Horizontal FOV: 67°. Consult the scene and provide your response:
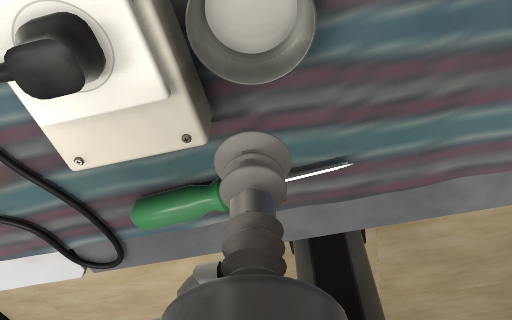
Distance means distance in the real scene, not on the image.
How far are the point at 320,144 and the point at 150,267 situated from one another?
160.7 cm

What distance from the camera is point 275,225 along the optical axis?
0.099 m

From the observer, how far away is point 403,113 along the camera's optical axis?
288 mm

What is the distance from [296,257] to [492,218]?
94.0cm

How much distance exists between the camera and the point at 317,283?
1024 mm

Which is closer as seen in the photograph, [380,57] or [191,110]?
[191,110]

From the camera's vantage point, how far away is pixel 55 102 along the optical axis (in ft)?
0.725

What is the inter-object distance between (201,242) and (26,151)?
0.566ft

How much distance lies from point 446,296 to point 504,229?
20.05 inches

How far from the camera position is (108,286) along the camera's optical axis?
6.010ft

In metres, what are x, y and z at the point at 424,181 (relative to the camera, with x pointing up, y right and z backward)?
(-0.018, 0.144, -0.331)

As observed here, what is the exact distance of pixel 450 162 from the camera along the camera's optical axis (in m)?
0.318

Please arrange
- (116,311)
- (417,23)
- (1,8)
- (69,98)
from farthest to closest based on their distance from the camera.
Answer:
(116,311) → (417,23) → (69,98) → (1,8)

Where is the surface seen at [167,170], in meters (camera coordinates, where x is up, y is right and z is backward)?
(-0.009, -0.073, -0.320)

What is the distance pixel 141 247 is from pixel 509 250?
1.809 m

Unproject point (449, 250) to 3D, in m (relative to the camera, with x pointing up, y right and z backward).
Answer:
(-0.393, 0.840, -1.683)

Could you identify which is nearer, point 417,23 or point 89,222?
point 417,23

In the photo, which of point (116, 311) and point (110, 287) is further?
point (116, 311)

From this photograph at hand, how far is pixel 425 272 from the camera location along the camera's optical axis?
178.6 centimetres

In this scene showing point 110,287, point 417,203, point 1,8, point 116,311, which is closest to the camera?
point 1,8

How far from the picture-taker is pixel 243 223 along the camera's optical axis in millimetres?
98

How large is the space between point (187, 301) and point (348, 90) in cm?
23.1

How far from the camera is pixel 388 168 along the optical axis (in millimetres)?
321
